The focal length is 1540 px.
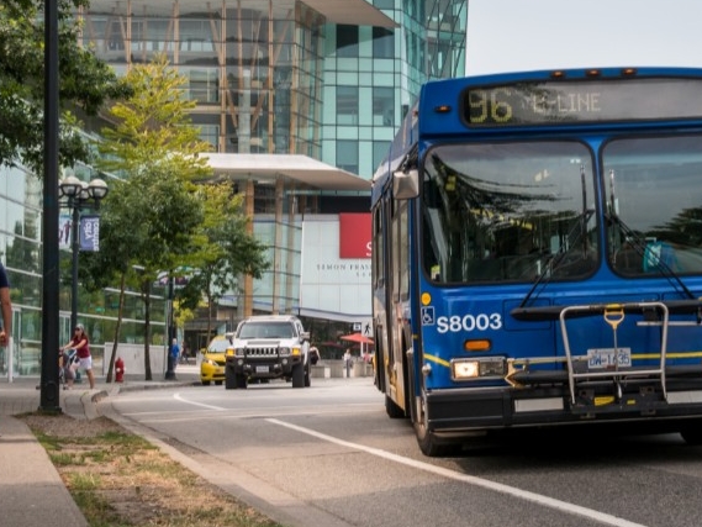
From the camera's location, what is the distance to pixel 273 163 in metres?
78.4

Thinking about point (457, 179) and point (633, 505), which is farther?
point (457, 179)

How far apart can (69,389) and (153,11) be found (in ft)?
150

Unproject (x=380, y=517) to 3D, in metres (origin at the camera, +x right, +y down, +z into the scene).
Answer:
(0.18, 1.50, 9.14)

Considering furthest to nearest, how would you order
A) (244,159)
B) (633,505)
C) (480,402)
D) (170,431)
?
(244,159)
(170,431)
(480,402)
(633,505)

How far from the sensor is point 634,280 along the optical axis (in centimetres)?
1154

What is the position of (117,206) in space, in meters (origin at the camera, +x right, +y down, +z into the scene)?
(-6.93, -1.70, 46.56)

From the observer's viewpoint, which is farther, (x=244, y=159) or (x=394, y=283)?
(x=244, y=159)

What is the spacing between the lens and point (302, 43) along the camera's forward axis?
7877 centimetres

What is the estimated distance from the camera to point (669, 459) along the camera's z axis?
1210 cm

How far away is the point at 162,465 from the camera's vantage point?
12.3m

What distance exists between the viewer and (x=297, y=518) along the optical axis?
8.86 m

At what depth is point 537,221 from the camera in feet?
38.5

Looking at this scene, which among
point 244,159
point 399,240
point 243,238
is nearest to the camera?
point 399,240

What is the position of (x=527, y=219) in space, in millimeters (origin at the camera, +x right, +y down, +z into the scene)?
(1349, -340, 11728)

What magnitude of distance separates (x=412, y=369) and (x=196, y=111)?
65.2 m

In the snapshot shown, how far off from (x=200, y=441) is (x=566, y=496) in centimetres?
714

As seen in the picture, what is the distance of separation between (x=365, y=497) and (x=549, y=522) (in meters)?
1.88

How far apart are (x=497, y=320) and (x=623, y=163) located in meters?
1.58

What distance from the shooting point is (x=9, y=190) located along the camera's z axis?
48729 millimetres

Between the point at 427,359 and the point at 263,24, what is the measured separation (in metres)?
66.8

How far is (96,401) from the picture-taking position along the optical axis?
2717cm

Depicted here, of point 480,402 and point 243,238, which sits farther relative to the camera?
point 243,238
